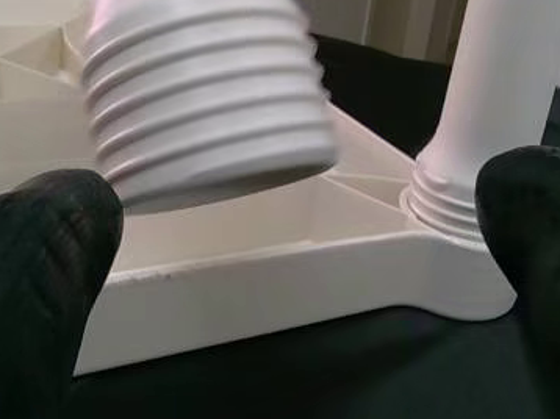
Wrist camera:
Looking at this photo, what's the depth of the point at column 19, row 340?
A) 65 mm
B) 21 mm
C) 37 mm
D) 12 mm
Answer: A
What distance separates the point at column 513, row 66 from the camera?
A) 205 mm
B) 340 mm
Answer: A
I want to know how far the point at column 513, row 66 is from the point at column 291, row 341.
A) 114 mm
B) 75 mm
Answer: A
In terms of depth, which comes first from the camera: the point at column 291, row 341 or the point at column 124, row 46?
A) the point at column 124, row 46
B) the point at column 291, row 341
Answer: A
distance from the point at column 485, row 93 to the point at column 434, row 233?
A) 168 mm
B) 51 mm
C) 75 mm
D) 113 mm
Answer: B
